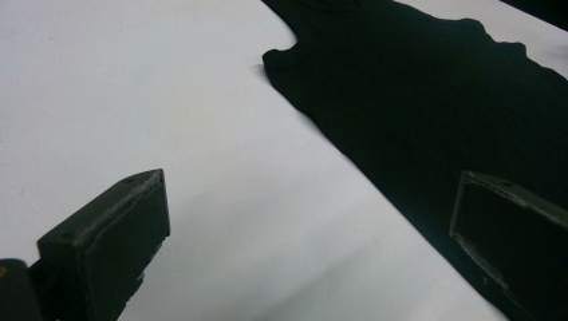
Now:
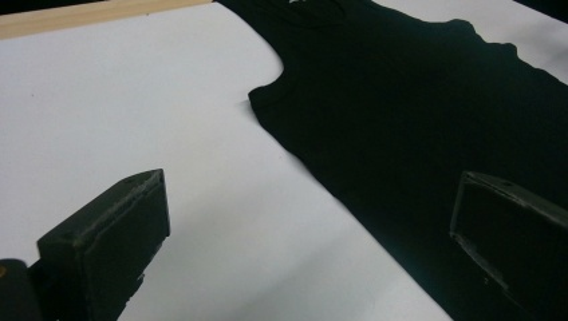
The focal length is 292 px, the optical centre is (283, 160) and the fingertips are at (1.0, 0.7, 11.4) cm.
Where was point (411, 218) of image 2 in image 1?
[420, 179]
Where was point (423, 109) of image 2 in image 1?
[433, 87]
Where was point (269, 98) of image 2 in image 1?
[282, 63]
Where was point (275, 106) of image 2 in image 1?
[287, 70]
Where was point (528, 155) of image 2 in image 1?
[536, 138]
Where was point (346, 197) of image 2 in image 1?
[354, 154]
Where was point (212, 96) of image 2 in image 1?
[226, 57]
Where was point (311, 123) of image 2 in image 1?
[322, 88]
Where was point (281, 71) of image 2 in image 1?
[295, 43]
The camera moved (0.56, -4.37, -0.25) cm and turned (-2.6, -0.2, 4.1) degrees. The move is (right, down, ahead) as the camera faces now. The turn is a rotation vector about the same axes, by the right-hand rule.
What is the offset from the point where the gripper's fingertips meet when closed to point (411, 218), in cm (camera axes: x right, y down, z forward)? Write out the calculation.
In image 1: (420, 179)
Lens distortion: small
Without the rotation = (420, 179) rotated by (2.6, 0.2, -4.1) degrees = (422, 156)
Parallax in y = 156 - 218 = -62 px
Pixels from centre = 156 - 160 = -4 px
Depth = (focal length * move down - pixels from centre * move ahead) / parallax = (292 * (-4.37) - (-4) * (-0.25)) / (-62) = (-1276.04 - 1) / (-62) = -1277.04 / (-62) = 20.6 cm
Right of the camera = (x - centre x) * depth / focal length = (411 - 283) * 20.6 / 292 = 9.0 cm
Down from the camera = (y - centre y) * depth / focal length = (218 - 160) * 20.6 / 292 = 4.1 cm
From the fingertips = (right, down, depth) - fingertips = (9.0, 4.1, 20.6) - (1.0, 0.7, 11.4) = (8.0, 3.4, 9.2) cm
If I closed now, would that point be between the fingertips? no
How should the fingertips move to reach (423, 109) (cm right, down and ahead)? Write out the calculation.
In image 1: (433, 87)
Lens distortion: small
Without the rotation = (433, 87) rotated by (2.6, 0.2, -4.1) degrees = (430, 62)
Parallax in y = 62 - 109 = -47 px
Pixels from centre = 62 - 160 = -98 px
Depth = (focal length * move down - pixels from centre * move ahead) / parallax = (292 * (-4.37) - (-98) * (-0.25)) / (-47) = (-1276.04 - 24.5) / (-47) = -1300.54 / (-47) = 27.7 cm
Right of the camera ~ 13.4 cm
Down from the camera ~ -5.0 cm
From the fingertips = (right, down, depth) - fingertips = (13.4, -5.0, 27.7) - (1.0, 0.7, 11.4) = (12.4, -5.7, 16.3) cm
If I closed now, would that point be between the fingertips? no
